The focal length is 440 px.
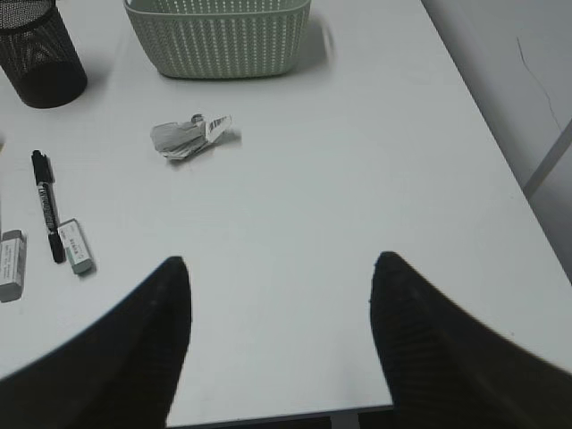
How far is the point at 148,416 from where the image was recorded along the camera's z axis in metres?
0.09

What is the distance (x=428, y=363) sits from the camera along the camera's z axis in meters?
0.08

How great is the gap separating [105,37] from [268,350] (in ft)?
1.43

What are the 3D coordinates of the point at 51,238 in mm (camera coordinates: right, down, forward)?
(-196, 33, 367)

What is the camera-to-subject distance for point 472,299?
0.34m

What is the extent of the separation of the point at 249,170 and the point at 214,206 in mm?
53

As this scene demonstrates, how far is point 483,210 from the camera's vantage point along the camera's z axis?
1.302 feet

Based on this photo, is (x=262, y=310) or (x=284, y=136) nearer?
(x=262, y=310)

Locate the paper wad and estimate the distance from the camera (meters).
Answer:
(186, 136), 0.422 meters

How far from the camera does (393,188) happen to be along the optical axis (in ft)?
1.35

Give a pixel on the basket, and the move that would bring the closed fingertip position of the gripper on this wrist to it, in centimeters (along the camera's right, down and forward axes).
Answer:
(219, 40), offset (-6.7, -18.5, 32.4)

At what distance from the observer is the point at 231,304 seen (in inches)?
13.39

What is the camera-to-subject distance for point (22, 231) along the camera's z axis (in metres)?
0.38

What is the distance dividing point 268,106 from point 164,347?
0.40m

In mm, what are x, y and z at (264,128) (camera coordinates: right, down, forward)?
(-24, -74, 456)

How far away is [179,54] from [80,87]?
117 mm

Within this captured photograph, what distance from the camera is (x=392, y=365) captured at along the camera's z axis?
0.10 meters

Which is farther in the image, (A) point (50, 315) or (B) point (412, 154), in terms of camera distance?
(B) point (412, 154)

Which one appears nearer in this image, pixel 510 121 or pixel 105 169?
pixel 105 169
